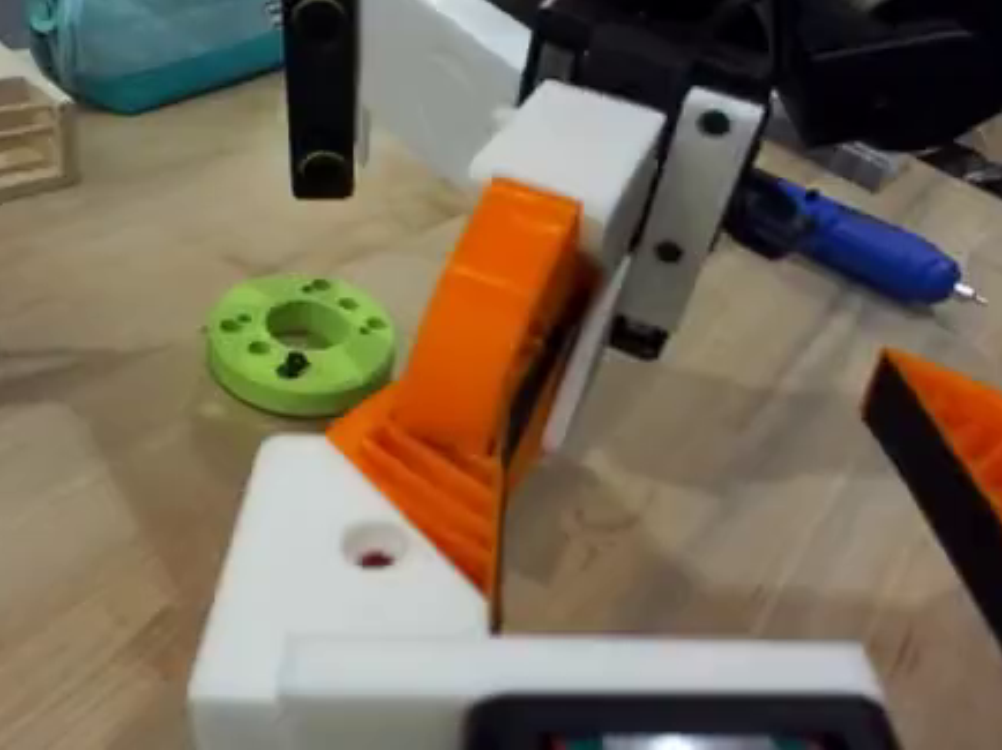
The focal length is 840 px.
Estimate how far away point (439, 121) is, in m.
0.277
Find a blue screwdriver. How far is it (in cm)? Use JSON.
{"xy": [823, 220], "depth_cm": 61.1}
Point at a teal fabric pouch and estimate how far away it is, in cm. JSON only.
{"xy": [155, 3], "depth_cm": 55.3}
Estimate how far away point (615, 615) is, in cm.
34.0
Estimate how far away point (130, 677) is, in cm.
27.4
